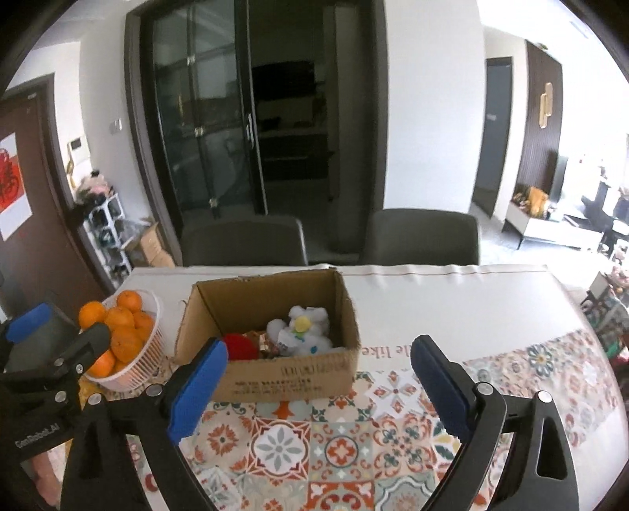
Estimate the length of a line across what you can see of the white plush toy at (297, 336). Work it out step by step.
True span ≈ 8.3 cm
Edge pixels: (277, 345), (328, 323)
Apparent span = √((328 − 277)² + (345 − 323)²) = 56 px
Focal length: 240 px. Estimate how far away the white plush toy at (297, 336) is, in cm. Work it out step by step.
Depth = focal length × true span / apparent span = 240 × 8.3 / 56 = 35.6 cm
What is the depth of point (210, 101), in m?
1.06
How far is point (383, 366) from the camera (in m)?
0.39
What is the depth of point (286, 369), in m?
0.27
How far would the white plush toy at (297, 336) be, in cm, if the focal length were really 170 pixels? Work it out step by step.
Depth = focal length × true span / apparent span = 170 × 8.3 / 56 = 25.2 cm
